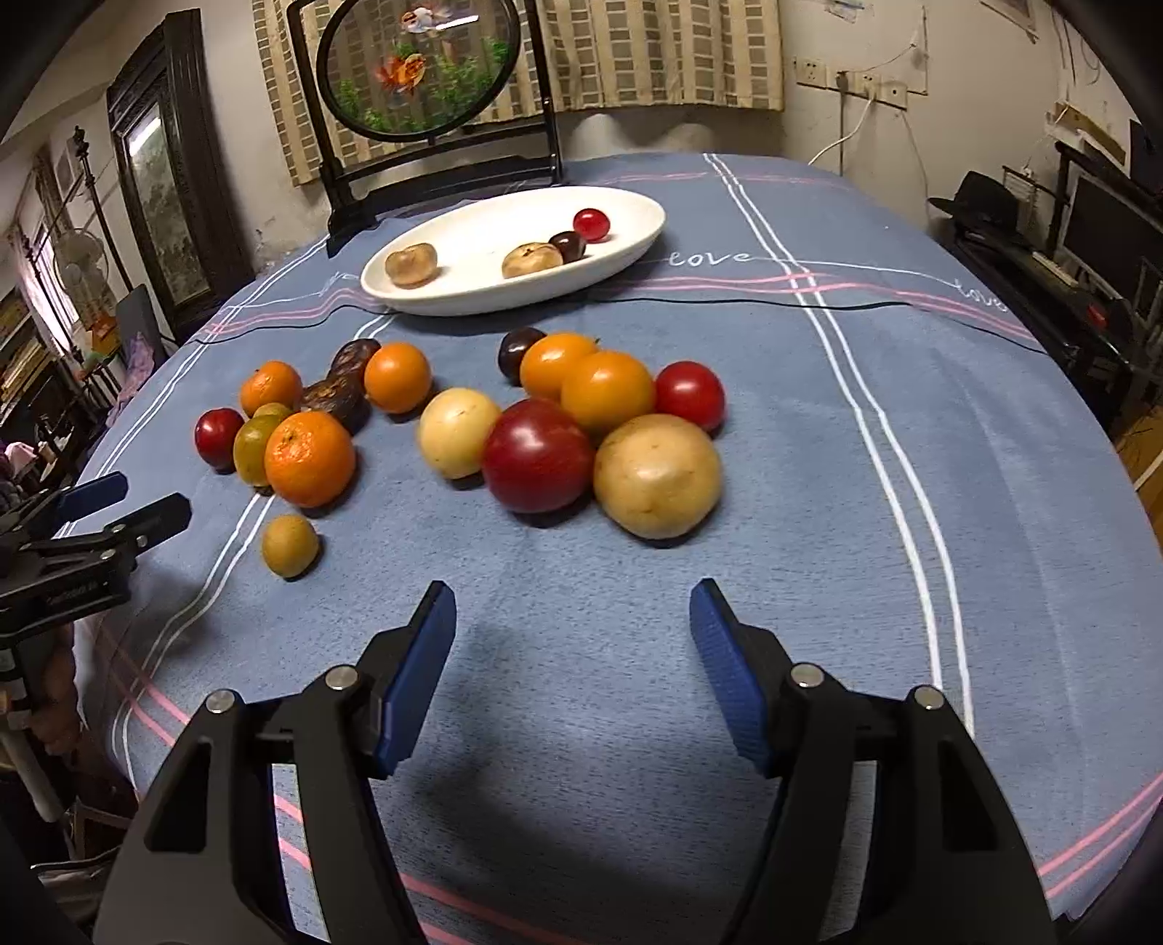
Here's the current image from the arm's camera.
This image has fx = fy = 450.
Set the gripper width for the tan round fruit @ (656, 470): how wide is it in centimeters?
4.3

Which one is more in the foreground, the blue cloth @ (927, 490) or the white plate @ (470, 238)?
blue cloth

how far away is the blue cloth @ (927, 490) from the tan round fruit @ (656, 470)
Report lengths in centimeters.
12.3

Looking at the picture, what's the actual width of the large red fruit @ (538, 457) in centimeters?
3.9

